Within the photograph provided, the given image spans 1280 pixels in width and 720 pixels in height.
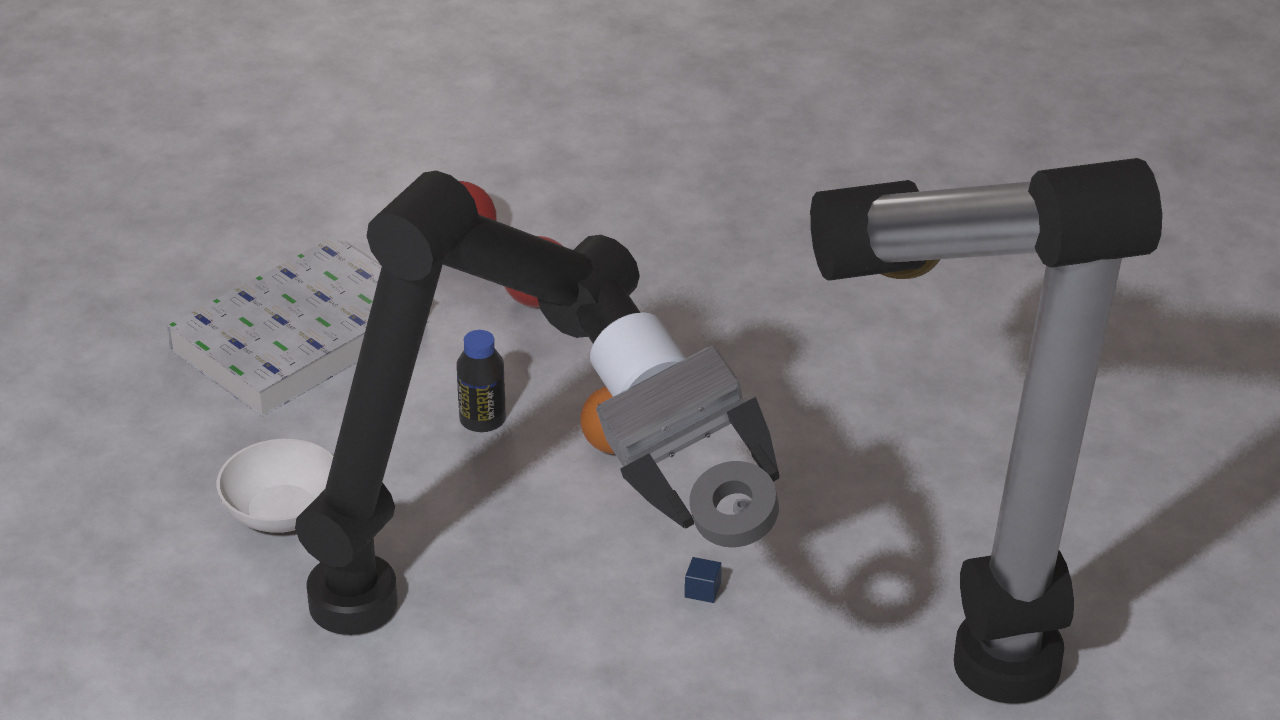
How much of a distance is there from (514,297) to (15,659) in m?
0.668

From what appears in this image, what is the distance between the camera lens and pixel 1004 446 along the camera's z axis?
2.571 meters

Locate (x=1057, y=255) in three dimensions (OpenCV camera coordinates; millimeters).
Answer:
(311, -78, 1931)

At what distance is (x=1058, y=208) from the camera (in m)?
1.915

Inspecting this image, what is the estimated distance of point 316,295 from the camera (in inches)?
106.57

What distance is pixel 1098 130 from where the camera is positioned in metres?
3.011

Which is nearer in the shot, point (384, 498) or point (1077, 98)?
point (384, 498)

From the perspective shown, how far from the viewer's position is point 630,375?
211.1cm

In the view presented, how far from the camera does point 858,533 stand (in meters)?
2.472

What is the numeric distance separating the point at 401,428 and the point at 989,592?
2.165ft

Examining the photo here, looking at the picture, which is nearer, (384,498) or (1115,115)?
(384,498)

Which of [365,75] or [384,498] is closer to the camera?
[384,498]

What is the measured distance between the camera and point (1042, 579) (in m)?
2.224

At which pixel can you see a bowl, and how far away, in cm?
(273, 482), 251.7 cm

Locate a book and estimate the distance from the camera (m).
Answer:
[283, 327], 2.664 m

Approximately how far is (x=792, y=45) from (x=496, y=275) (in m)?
1.133

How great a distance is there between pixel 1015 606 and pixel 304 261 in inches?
35.85

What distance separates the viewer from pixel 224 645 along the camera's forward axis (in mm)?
2353

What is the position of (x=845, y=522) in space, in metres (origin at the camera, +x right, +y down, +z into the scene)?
(0.197, 0.156, 2.484)
